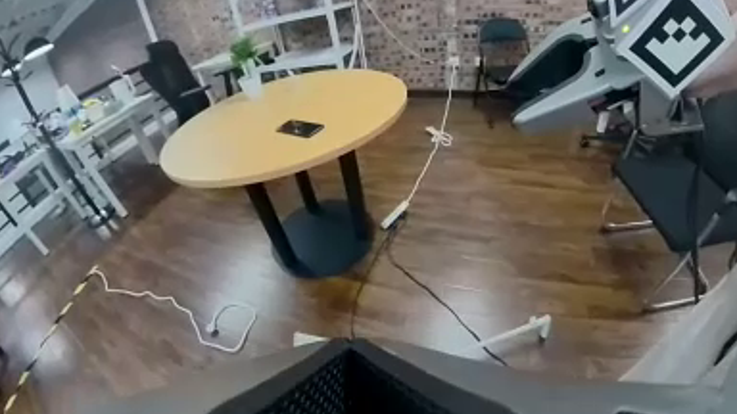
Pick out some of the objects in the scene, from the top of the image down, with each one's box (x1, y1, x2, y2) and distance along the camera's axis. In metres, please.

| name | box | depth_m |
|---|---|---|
| black office chair | [472, 17, 530, 107] | 2.123 |
| green potted plant | [230, 36, 261, 98] | 1.178 |
| white desk | [192, 38, 276, 77] | 2.891 |
| black office chair | [140, 40, 209, 126] | 1.867 |
| white desk | [58, 92, 173, 217] | 2.433 |

